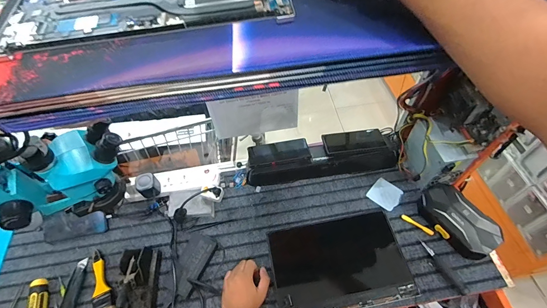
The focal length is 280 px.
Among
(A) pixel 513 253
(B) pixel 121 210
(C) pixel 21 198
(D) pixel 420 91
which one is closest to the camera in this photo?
(C) pixel 21 198

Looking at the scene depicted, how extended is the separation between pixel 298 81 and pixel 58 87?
0.821 feet

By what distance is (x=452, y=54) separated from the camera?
0.280 m

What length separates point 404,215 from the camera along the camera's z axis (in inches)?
29.84

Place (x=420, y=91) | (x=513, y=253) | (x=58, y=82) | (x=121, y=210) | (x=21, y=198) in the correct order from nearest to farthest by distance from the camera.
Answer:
(x=58, y=82) < (x=21, y=198) < (x=420, y=91) < (x=121, y=210) < (x=513, y=253)

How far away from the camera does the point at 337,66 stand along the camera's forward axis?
12.15 inches

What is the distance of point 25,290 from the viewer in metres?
0.711

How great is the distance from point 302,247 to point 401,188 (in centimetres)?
66.7

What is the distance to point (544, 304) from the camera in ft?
4.290

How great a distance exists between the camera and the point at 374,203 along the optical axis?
0.787m

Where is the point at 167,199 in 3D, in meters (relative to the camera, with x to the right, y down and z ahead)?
(-0.303, 0.129, 0.813)

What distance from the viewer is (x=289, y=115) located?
2.407 ft

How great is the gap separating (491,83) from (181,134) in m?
0.729

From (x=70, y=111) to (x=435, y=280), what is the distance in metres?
0.775

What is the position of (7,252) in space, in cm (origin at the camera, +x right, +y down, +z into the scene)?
(-71.4, 26.4, 76.5)

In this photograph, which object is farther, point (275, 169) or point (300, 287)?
point (300, 287)

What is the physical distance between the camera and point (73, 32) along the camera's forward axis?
0.306 m

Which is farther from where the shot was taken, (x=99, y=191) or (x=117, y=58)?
(x=99, y=191)

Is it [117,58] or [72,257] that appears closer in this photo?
[117,58]

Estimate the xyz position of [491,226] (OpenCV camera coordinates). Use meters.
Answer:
(0.524, 0.174, 0.684)

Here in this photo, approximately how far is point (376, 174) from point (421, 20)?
0.616 m

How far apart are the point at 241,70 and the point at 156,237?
63.1cm

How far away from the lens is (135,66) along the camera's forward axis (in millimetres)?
292
